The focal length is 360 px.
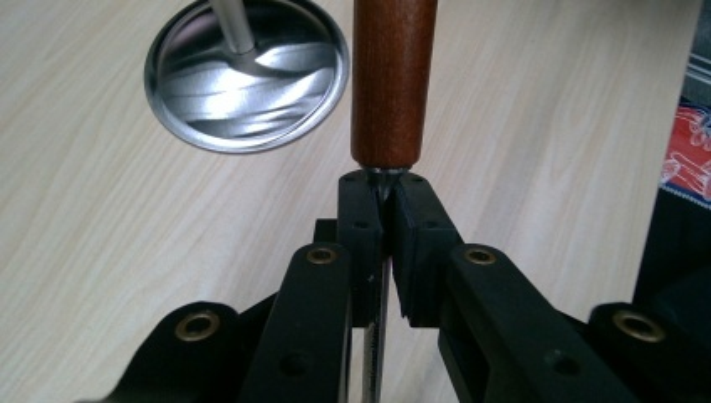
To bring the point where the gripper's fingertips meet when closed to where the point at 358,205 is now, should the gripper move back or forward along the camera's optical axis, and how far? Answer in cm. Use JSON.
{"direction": "back", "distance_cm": 2.2}

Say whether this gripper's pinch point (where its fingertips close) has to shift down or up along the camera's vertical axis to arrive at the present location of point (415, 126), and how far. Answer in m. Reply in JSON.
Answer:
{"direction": "up", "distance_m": 0.026}

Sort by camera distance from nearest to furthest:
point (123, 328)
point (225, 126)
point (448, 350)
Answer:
1. point (448, 350)
2. point (123, 328)
3. point (225, 126)

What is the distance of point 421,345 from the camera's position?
8.08 inches

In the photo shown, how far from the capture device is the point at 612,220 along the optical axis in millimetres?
231

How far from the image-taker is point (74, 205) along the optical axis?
22.8 centimetres

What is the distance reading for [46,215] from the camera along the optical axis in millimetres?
225

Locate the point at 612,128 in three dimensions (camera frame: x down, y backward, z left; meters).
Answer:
(-0.051, -0.252, -0.181)

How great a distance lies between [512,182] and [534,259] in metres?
0.051

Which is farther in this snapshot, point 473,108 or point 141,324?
point 473,108

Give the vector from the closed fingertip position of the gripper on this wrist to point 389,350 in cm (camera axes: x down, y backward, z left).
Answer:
(7.7, -9.2, -1.0)

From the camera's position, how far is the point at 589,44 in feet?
0.913

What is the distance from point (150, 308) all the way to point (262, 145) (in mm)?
120

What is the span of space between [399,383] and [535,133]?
7.29 inches

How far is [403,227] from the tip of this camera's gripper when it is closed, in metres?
0.025

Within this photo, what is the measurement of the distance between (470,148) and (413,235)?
0.184 metres

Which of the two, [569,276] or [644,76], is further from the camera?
[644,76]

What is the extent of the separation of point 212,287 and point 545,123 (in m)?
0.245

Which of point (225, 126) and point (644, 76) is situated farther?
point (644, 76)

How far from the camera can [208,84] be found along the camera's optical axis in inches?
10.01

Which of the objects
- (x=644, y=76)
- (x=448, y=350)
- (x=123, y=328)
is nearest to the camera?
(x=448, y=350)

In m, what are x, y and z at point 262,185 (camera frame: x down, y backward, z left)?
(-0.010, -0.236, 0.059)

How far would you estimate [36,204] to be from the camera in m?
0.228

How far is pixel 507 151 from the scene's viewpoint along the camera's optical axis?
0.245 m

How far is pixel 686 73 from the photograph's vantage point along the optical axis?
0.988 ft

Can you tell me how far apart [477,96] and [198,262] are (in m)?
0.218

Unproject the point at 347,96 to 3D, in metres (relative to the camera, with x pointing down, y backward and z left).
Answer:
(-0.075, -0.260, 0.004)
